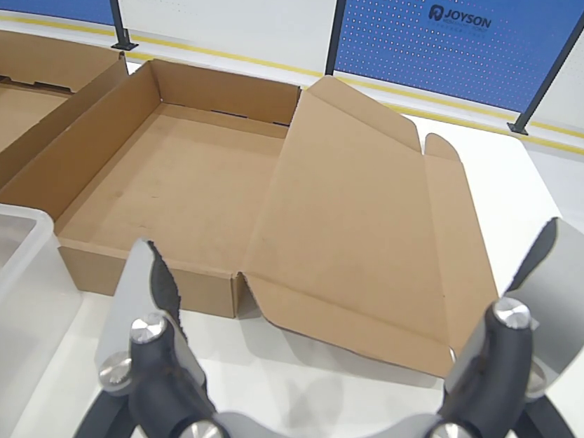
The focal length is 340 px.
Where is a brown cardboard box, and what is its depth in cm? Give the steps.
Location: (350, 230)
Endpoints: (48, 145), (484, 250)
Size in the image = sqrt((484 - 48)^2 + (250 - 145)^2) = 448 px
True size ≈ 48.1 cm
Depth = focal length * true size / size in the image = 340 * 48.1 / 448 = 36.5 cm
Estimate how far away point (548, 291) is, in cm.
8.2
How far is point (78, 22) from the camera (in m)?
2.273
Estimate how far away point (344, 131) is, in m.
0.443
